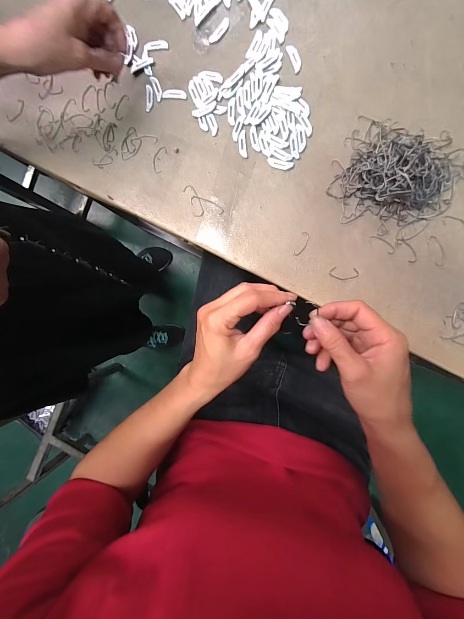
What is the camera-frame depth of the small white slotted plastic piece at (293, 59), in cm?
36.5
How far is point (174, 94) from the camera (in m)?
0.388
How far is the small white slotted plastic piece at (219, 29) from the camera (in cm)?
37.7
